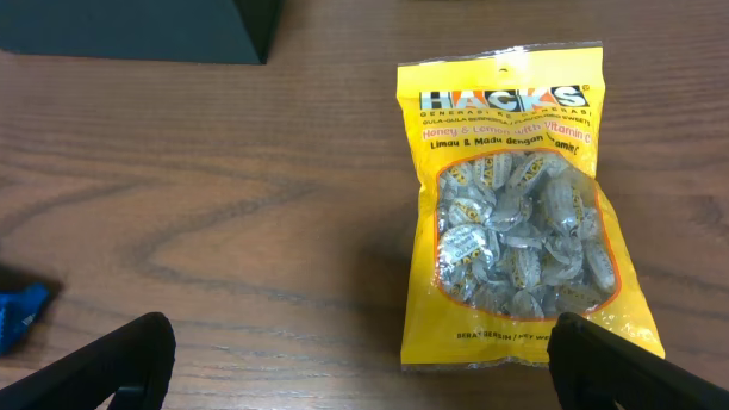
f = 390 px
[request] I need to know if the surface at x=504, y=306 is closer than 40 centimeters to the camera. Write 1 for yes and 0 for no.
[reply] 1
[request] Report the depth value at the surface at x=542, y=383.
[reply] ~18.2 centimeters
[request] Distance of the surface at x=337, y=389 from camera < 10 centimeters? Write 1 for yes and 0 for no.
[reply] 0
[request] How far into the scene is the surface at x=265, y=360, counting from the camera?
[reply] ~19.4 centimeters
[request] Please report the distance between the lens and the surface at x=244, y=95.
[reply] ~25.4 centimeters
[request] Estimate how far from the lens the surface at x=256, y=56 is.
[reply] ~25.1 centimeters
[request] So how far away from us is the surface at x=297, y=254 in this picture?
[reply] ~21.3 centimeters
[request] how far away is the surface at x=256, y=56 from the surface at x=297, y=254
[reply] ~13.4 centimeters
